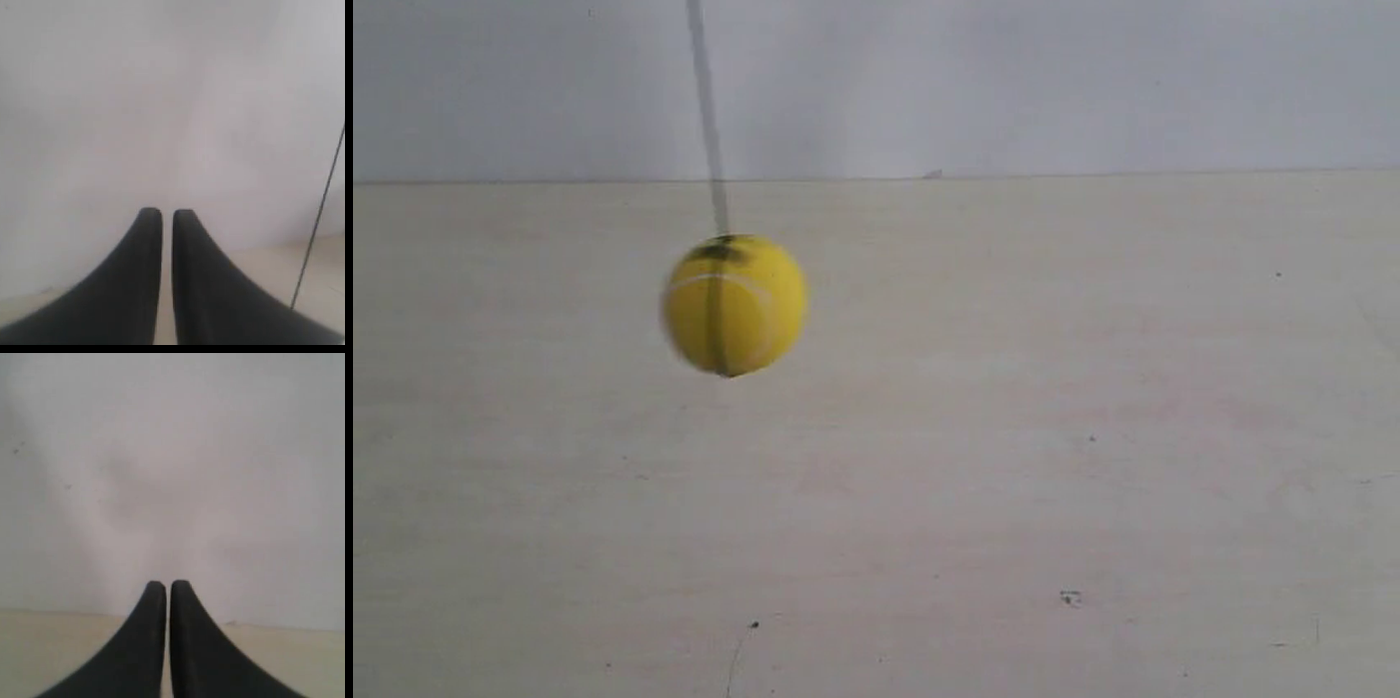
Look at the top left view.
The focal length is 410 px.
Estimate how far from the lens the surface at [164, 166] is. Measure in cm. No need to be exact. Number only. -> 68
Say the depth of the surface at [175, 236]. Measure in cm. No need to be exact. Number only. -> 10
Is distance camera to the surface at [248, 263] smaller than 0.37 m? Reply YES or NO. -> NO.
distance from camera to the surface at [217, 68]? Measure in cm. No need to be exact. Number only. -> 67
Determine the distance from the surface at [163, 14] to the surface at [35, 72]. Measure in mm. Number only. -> 199
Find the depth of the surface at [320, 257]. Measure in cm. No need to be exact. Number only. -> 98
